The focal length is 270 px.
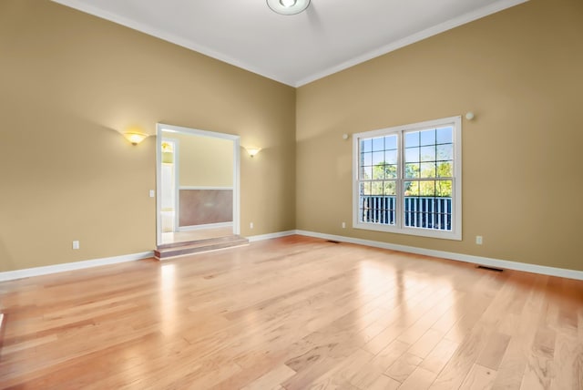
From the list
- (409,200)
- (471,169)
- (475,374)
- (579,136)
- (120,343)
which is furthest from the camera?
(409,200)

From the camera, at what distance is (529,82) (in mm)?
3699

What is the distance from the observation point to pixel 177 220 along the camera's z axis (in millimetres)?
7133

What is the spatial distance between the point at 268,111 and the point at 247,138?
3.00 feet

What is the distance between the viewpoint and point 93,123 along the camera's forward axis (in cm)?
404

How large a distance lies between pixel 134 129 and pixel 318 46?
3.62 m

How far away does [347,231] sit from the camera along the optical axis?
5891mm

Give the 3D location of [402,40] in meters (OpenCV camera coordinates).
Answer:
(2.01, -2.81, 4.91)

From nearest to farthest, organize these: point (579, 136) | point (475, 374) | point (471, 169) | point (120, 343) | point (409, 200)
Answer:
point (475, 374) → point (120, 343) → point (579, 136) → point (471, 169) → point (409, 200)

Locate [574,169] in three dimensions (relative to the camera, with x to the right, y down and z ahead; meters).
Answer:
(3.57, -0.33, 3.41)

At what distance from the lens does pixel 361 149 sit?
226 inches

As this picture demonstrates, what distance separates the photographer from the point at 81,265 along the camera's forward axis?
155 inches

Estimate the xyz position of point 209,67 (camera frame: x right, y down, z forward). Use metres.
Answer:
(-1.62, -2.52, 5.35)

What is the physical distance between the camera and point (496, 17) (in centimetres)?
396

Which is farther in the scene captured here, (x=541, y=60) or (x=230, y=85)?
(x=230, y=85)

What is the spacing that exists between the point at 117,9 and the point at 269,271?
14.8ft

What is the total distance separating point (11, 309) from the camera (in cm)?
259

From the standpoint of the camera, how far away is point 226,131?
562 centimetres

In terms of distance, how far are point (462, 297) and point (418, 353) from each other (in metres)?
1.35

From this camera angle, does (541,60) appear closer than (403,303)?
No

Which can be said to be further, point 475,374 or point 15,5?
point 15,5

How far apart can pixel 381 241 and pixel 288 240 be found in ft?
6.71

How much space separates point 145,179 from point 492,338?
4.89 m
